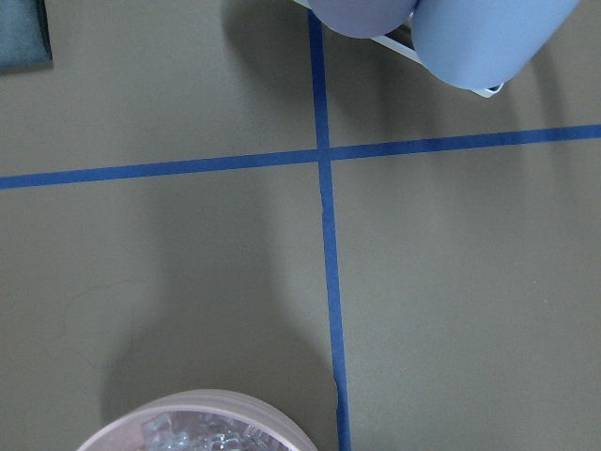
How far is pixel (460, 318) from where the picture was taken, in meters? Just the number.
0.34
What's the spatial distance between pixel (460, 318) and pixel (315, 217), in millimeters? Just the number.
141
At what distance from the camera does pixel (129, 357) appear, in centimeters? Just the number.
37
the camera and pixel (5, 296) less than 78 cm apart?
Yes.
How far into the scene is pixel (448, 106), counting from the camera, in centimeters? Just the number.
34
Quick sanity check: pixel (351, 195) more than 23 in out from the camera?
No.
